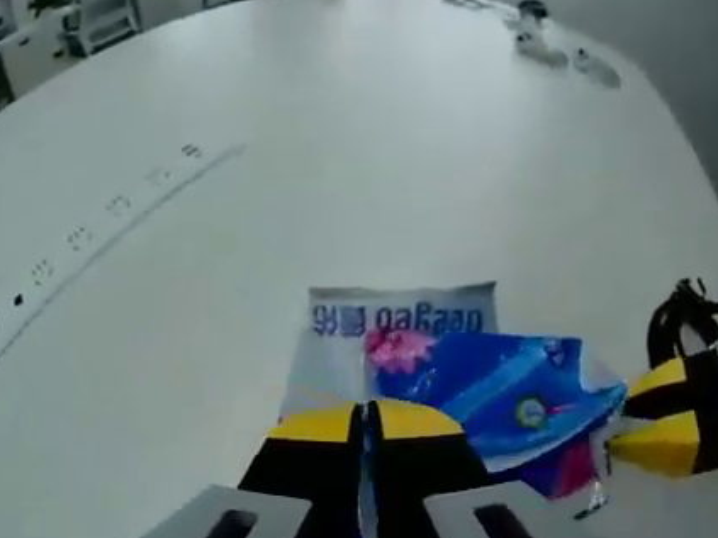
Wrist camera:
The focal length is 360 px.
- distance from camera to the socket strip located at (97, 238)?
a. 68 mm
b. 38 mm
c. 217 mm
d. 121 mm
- c. 217 mm
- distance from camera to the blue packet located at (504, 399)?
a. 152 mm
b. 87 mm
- a. 152 mm
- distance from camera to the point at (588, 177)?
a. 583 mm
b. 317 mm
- b. 317 mm
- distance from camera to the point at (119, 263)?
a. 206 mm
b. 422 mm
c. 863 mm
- a. 206 mm
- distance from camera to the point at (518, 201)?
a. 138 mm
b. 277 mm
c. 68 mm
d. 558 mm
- b. 277 mm
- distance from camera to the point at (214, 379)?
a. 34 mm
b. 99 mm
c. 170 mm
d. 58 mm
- c. 170 mm
